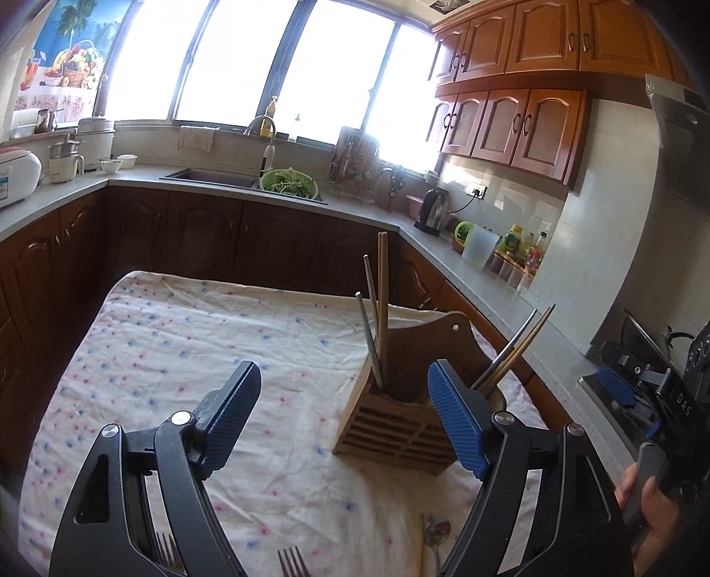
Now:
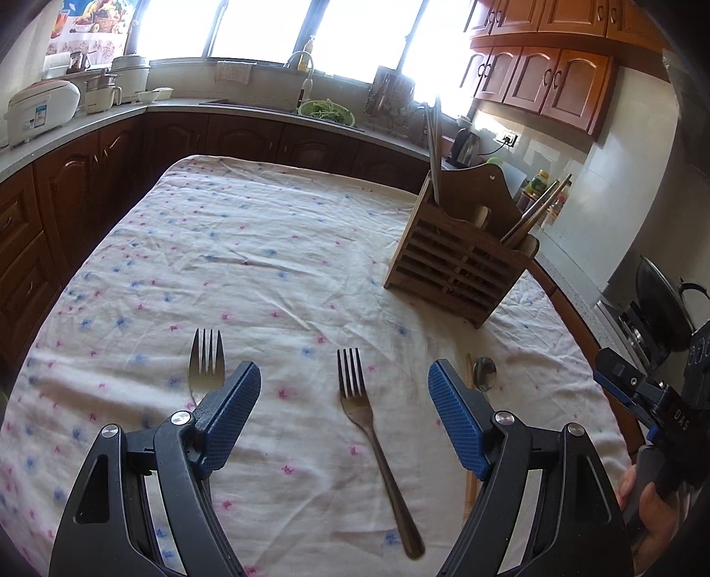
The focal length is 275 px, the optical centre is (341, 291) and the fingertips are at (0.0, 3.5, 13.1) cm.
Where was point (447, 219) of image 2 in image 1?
[394, 404]
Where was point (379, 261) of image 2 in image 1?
[328, 416]
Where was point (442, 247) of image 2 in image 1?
[391, 426]
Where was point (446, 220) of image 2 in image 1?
[392, 406]
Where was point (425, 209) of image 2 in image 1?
[368, 399]
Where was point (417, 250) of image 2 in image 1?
[364, 429]
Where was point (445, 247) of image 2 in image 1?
[394, 426]
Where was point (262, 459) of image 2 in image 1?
out of view
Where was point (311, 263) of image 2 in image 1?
[253, 437]
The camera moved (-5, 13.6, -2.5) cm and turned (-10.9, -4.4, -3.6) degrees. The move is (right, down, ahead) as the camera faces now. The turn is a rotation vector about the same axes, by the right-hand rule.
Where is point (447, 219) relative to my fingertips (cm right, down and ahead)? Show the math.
Match in image 1: (394, 404)
Lens distortion: too large to triangulate
Estimated depth ≈ 26.3 cm
Right of the camera ≈ 11.0 cm
Down from the camera ≈ -7.5 cm
Offset = (right, down, depth) − fingertips = (11.0, -7.5, 26.3) − (0.0, 3.5, 13.1) = (11.0, -11.0, 13.2) cm
Between the fingers? no
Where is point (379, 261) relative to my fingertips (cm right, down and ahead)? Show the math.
Match in image 1: (328, 416)
Lens distortion: too large to triangulate
Estimated depth ≈ 37.4 cm
Right of the camera = (x − centre x) × depth / focal length = (379 − 341) × 37.4 / 275 = 5.2 cm
Down from the camera = (y − centre y) × depth / focal length = (261 − 291) × 37.4 / 275 = -4.1 cm
Offset = (right, down, depth) − fingertips = (5.2, -4.1, 37.4) − (0.0, 3.5, 13.1) = (5.2, -7.6, 24.3) cm
Between the fingers? no
